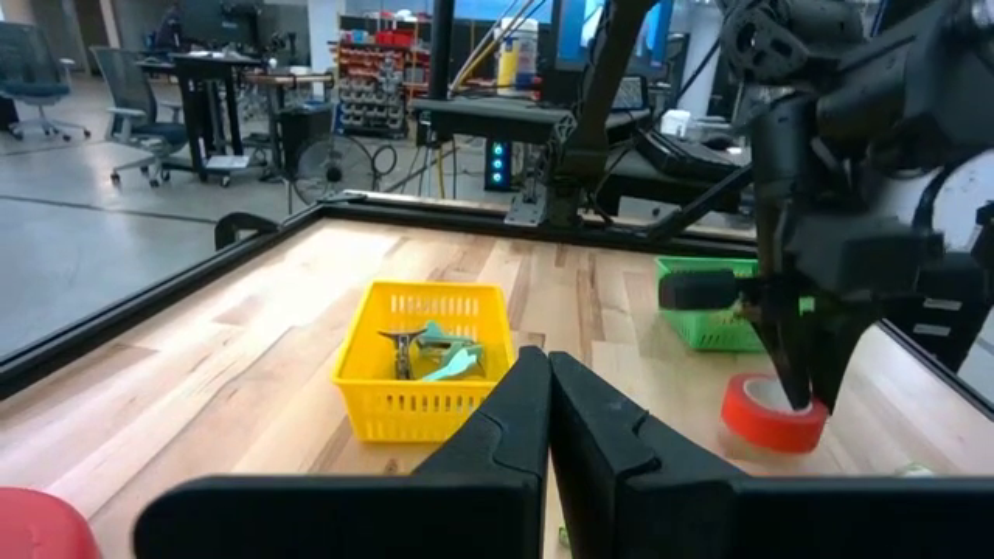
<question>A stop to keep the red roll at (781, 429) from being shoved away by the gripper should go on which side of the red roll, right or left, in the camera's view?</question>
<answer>Right.</answer>
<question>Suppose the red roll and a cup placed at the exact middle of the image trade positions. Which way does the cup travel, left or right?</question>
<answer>Right.</answer>
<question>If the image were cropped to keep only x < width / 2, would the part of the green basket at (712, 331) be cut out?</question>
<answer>Yes.</answer>
